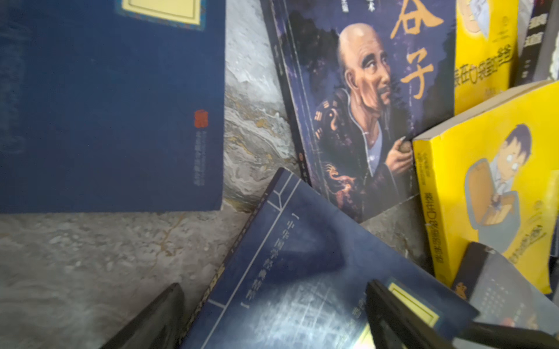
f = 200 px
<question>Sweeping the yellow cartoon book at column 488, row 156 closer to the navy book at column 113, row 69: fingers go on which side of the yellow cartoon book at column 488, row 156, right or left, in the camera view?
[A] right
[B] left</question>
<answer>A</answer>
<question>Explaining to a person looking back at the camera: is the navy book at column 113, row 69 on their right or left relative to the yellow cartoon book at column 488, row 156?
[A] right
[B] left</question>
<answer>A</answer>
<question>When rendering a z-buffer whose values increase with distance from the camera, which has the smaller value, the yellow cartoon book at column 488, row 156 or the navy book at column 113, row 69?
[A] the navy book
[B] the yellow cartoon book</question>
<answer>A</answer>
<question>Using a camera frame where z increases straight out from the lens, is the z value of the yellow cartoon book at column 488, row 156 smaller than that of the navy book at column 113, row 69?
[A] no
[B] yes</question>
<answer>A</answer>
